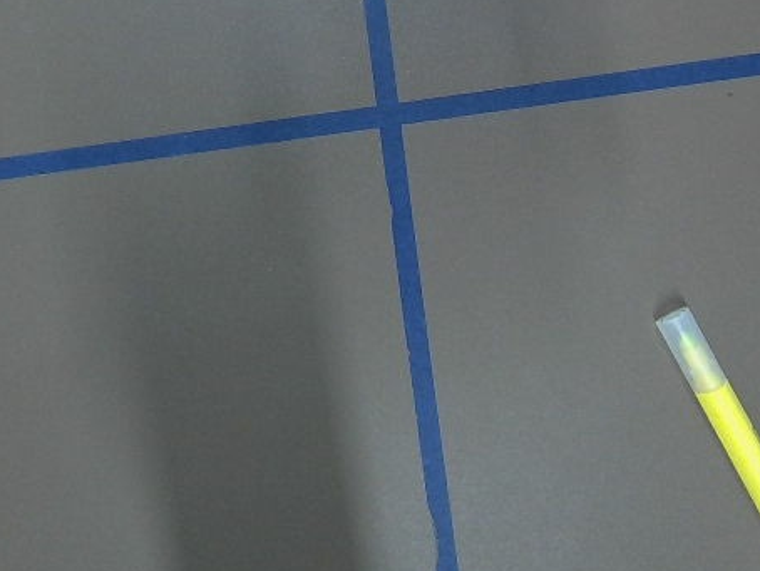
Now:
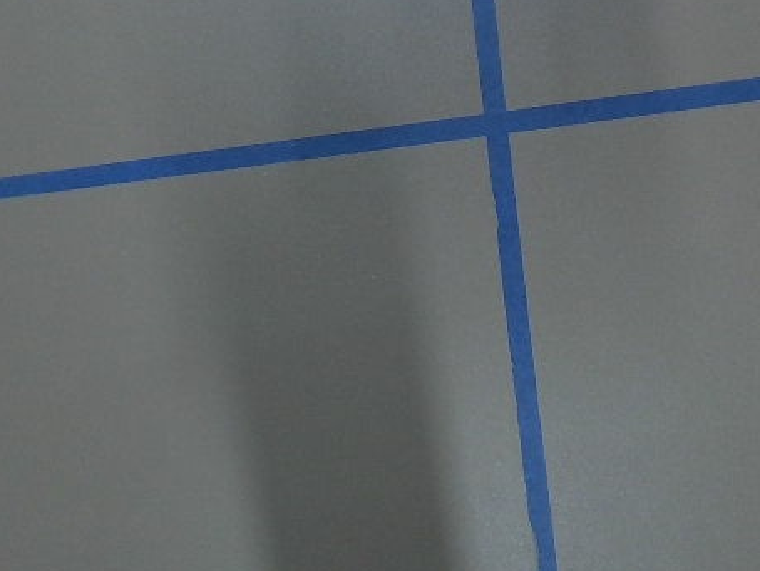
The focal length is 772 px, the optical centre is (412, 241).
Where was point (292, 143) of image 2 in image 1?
[185, 136]
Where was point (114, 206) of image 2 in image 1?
[3, 202]
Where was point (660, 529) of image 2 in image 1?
[554, 510]
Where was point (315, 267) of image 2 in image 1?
[211, 260]
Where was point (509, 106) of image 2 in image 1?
[401, 98]
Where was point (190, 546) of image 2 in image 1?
[86, 548]
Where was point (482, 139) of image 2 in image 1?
[376, 131]
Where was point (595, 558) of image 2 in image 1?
[493, 541]
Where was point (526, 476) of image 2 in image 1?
[424, 462]
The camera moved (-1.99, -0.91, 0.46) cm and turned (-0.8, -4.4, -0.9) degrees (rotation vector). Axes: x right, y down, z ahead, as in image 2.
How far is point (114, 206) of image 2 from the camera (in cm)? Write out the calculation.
Same point in image 1: (3, 202)
Lens distortion: small
With the camera's turn undone = (3, 202) rotated by (0.8, 4.4, 0.9) degrees = (77, 187)
Shift in x = 77 - 114 = -37 px
Pixels from centre = 77 - 412 = -335 px
Depth = (focal length * move right - pixels from centre * move ahead) / shift = (772 * (-1.99) - (-335) * 0.46) / (-37) = (-1536.28 - (-154.1)) / (-37) = -1382.18 / (-37) = 37.4 cm
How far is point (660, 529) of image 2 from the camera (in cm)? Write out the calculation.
Same point in image 1: (554, 510)
Lens distortion: small
With the camera's turn undone = (554, 510) rotated by (0.8, 4.4, 0.9) degrees = (611, 505)
Shift in x = 611 - 660 = -49 px
Pixels from centre = 611 - 412 = 199 px
Depth = (focal length * move right - pixels from centre * move ahead) / shift = (772 * (-1.99) - 199 * 0.46) / (-49) = (-1536.28 - 91.54) / (-49) = -1627.82 / (-49) = 33.2 cm
